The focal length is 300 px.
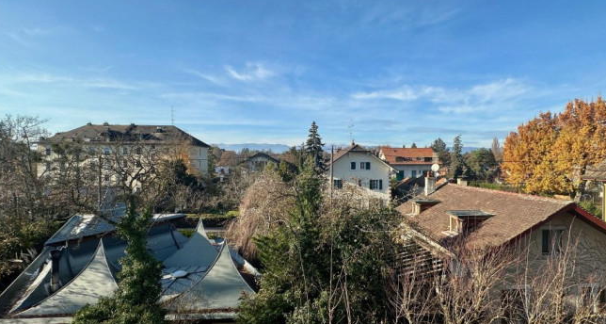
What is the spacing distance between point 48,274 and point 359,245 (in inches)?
479

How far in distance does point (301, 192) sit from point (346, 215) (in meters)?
1.69

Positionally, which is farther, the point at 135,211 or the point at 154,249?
the point at 154,249

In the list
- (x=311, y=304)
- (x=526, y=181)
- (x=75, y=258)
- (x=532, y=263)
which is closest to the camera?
(x=311, y=304)

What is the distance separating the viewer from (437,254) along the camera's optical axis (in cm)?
1112

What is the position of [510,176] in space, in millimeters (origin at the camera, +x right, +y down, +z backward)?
(25738, 1830, -36078)

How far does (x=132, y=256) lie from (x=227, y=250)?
133 inches

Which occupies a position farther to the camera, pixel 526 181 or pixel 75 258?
pixel 526 181

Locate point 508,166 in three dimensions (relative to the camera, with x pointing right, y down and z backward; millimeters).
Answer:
(25825, 555, -36548)

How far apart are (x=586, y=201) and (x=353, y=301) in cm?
3840

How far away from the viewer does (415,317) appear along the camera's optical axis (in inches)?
325

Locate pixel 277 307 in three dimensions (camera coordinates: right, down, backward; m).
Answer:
(-0.73, 4.20, -8.74)

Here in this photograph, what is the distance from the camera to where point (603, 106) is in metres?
32.8

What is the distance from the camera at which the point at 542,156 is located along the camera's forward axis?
3327 centimetres

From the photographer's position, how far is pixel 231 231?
19.9m

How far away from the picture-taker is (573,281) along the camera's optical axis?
10.1m

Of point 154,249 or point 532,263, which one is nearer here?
point 532,263

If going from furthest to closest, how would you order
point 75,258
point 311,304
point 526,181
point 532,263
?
point 526,181, point 75,258, point 532,263, point 311,304

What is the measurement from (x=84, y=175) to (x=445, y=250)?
26624 mm

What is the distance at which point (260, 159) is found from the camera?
184 ft

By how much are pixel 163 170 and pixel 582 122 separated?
46.0 metres

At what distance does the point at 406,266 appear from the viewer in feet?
32.8

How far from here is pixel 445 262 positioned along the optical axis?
10287 mm
